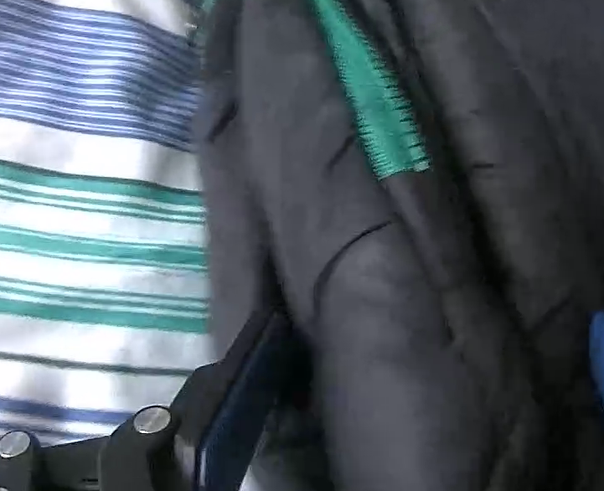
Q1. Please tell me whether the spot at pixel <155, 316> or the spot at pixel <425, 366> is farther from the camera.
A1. The spot at pixel <155, 316>

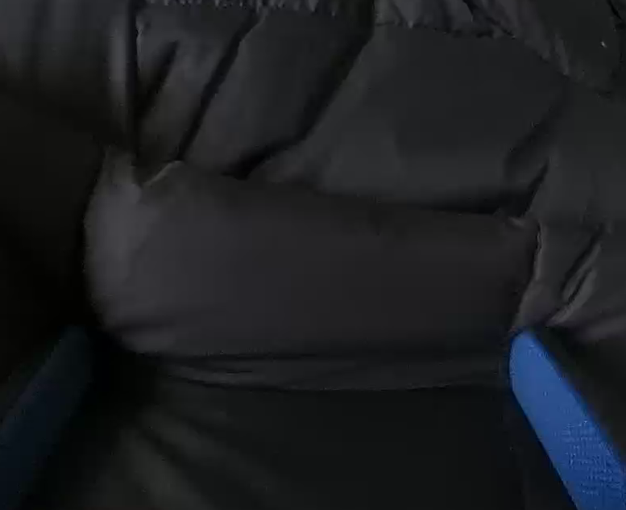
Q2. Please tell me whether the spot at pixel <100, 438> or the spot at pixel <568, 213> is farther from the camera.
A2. The spot at pixel <568, 213>

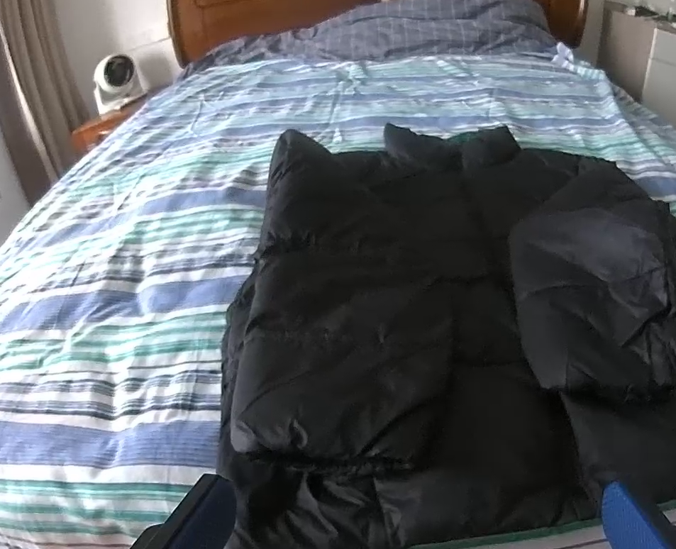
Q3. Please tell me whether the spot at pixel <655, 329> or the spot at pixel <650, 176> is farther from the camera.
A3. The spot at pixel <650, 176>

